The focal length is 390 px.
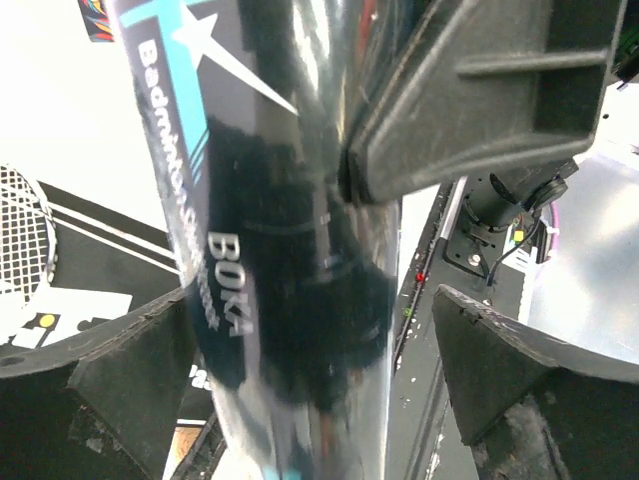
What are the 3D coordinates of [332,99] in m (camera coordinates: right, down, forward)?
(0.002, -0.026, 0.069)

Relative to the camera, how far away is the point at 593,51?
100mm

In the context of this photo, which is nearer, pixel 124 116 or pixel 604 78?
pixel 604 78

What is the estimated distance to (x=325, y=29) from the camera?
0.065 m

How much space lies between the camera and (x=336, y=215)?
77 millimetres

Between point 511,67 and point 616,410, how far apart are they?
7.6cm

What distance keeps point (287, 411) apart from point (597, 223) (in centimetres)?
63.3

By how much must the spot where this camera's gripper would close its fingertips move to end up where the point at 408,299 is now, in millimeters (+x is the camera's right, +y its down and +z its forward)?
(104, 45, 303)

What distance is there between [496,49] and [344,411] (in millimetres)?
97

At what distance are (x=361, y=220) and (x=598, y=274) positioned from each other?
574 millimetres

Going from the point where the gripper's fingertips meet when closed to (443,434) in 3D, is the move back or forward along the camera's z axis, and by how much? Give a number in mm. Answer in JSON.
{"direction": "forward", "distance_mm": 225}

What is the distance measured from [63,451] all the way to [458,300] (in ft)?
0.351

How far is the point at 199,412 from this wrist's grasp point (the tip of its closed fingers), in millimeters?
244

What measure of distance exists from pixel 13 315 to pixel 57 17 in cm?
37.3

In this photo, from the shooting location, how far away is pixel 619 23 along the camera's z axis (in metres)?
0.097

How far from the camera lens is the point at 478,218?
50.6cm

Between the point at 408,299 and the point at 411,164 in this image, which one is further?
the point at 408,299

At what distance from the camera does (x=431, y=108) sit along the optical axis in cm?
8.0

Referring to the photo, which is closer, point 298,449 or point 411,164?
point 411,164

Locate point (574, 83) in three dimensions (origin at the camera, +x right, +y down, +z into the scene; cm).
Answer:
(6.9, -4.3, 10.4)

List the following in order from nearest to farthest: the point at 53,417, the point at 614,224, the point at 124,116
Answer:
the point at 53,417 < the point at 124,116 < the point at 614,224

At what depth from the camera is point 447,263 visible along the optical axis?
47.7 cm

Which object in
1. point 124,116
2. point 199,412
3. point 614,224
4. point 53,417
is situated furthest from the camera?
point 614,224

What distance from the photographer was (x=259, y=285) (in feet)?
0.272

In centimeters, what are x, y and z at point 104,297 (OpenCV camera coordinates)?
(-20.4, 5.0, 36.3)

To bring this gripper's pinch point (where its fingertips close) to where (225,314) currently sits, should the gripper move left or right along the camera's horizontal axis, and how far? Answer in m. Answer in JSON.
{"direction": "left", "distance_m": 0.020}

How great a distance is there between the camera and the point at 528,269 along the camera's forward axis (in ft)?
1.632
